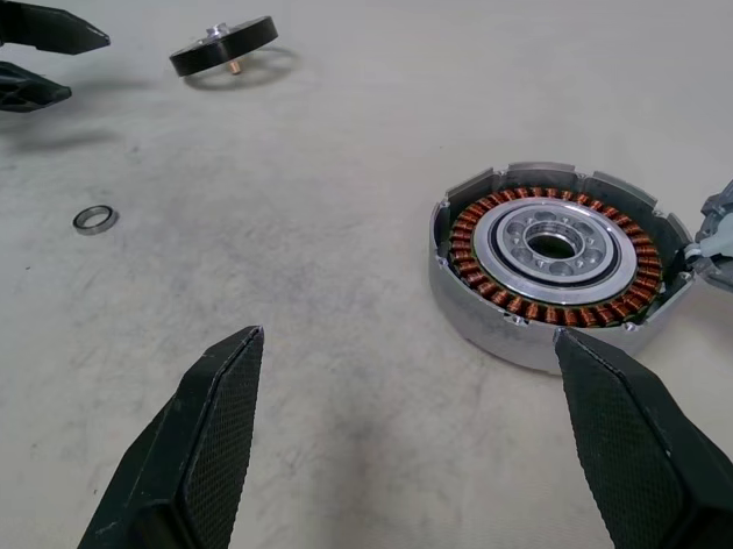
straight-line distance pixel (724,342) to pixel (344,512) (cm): 14.1
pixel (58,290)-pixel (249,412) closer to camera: pixel (249,412)
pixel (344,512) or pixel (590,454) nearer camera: pixel (590,454)
